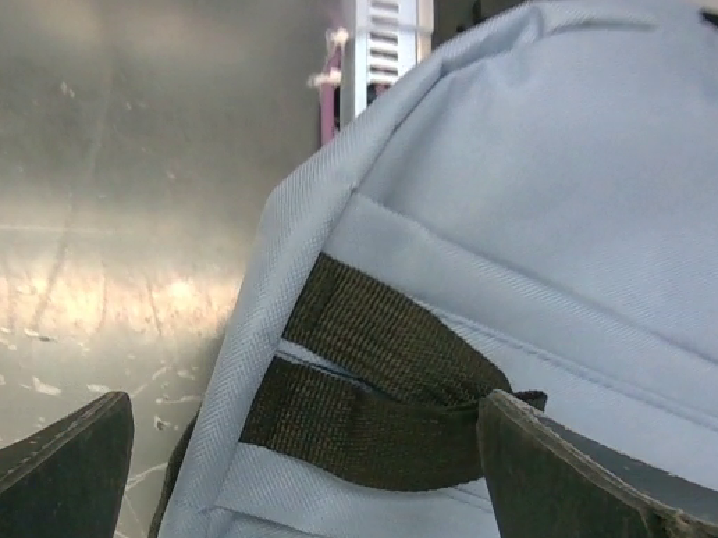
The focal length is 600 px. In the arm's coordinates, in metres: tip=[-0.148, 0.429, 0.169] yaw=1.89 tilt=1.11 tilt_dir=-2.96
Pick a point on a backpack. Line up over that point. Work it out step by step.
Backpack: at (562, 235)
Going straight down, the gripper lands at: (299, 405)
Error right in the image: about 0.081 m
Error up in the image: about 0.052 m
Image right, in the arm's axes = (cos(yaw), sin(yaw)) = (cos(1.89), sin(1.89)) = (-0.314, 0.949)
Image up, in the arm's axes = (-sin(yaw), cos(yaw)) = (-0.949, -0.314)
Move = error right * image right + error up * image up = 0.081 * (-0.314, 0.949) + 0.052 * (-0.949, -0.314) = (-0.075, 0.061) m
New position = tip + move = (-0.148, 0.429) + (-0.075, 0.061) = (-0.223, 0.490) m
Distance to move = sqrt((-0.075)^2 + 0.061^2) = 0.097 m
Lined up already (within 0.02 m)? 0.097 >= 0.02, so no
